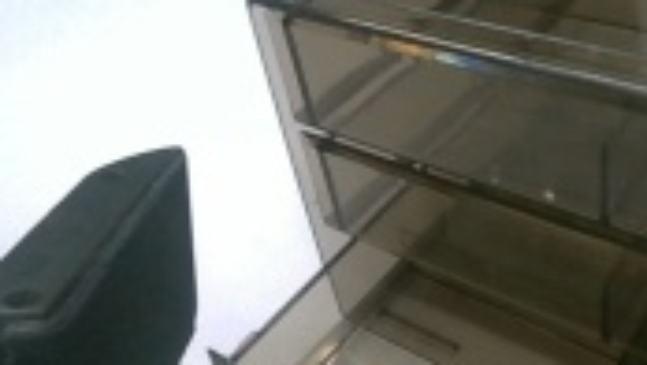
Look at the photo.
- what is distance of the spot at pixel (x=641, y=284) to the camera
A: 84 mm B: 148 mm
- B
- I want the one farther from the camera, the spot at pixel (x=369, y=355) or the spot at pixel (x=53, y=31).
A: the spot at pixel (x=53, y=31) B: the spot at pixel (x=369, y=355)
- A
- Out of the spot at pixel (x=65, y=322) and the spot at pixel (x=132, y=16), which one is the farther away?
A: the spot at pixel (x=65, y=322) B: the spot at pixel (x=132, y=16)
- B
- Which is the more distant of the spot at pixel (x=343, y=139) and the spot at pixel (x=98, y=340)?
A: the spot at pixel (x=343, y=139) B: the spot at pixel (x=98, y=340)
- A
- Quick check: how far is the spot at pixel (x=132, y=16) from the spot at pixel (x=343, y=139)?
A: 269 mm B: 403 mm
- A
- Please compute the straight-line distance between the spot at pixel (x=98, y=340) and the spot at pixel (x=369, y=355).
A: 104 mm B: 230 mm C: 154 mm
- C
